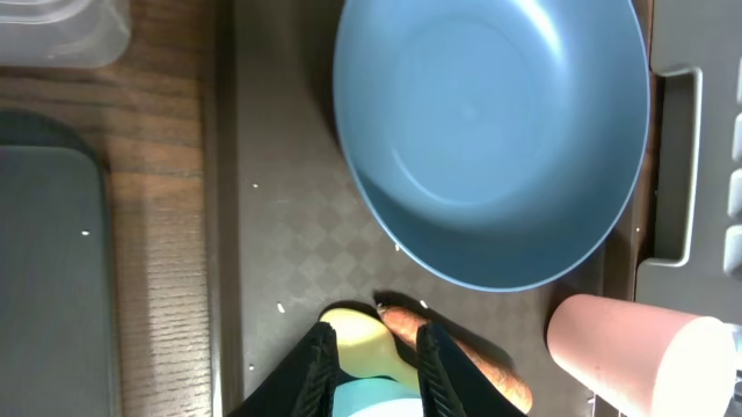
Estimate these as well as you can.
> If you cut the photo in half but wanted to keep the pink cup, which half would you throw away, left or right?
left
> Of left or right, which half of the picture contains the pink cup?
right
